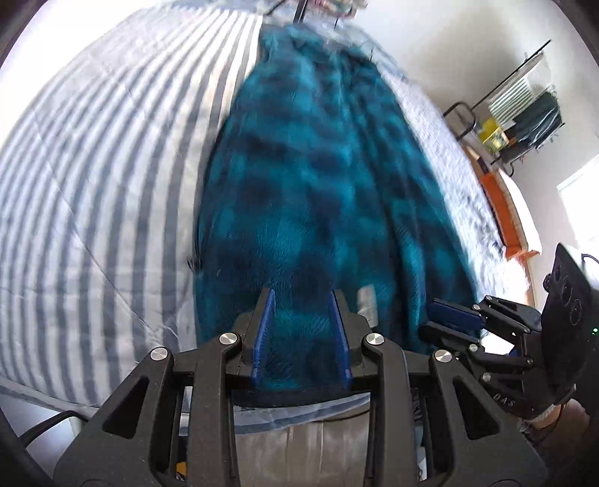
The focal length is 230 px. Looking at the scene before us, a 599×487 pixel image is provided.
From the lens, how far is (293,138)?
0.592ft

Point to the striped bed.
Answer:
(93, 168)

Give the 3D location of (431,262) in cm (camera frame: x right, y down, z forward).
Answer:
(14.2, 2.3, 21.6)

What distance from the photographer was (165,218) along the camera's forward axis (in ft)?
0.454

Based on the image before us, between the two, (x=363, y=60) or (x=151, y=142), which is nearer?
(x=151, y=142)

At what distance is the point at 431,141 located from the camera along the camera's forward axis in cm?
46.8

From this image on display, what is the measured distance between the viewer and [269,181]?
0.157 metres

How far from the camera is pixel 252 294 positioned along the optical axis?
12.1cm

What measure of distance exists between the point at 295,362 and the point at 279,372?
0.011m

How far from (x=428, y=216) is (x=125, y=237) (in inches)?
11.48

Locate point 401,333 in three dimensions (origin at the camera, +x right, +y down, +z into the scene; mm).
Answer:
(88, 80, 172)

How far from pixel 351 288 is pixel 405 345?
0.265 ft

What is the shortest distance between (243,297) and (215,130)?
0.493 ft

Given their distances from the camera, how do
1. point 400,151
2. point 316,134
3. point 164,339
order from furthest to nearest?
point 400,151 → point 316,134 → point 164,339

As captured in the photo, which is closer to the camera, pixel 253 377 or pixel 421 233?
pixel 253 377

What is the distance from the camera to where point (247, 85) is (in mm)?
198

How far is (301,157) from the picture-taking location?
0.576 ft

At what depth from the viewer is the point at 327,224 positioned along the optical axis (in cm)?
16.3
